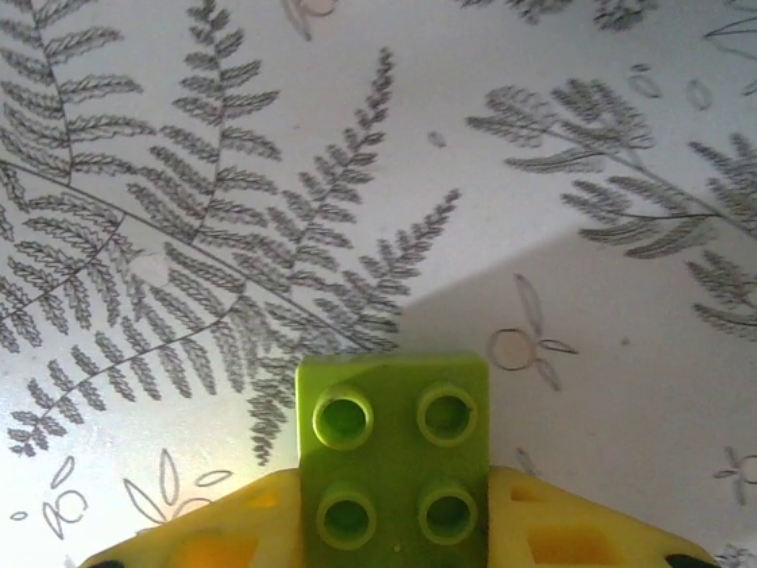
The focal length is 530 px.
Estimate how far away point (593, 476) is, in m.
0.099
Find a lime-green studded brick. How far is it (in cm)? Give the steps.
Location: (391, 425)
Edge pixels: (302, 489), (486, 489)
Size in pixels = 486 − 302 = 184 px
Real size ≈ 3.0 cm
Distance = focal length × real size / size in pixels = 530 × 3.0 / 184 = 8.6 cm
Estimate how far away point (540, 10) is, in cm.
9.5
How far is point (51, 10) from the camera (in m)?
0.094
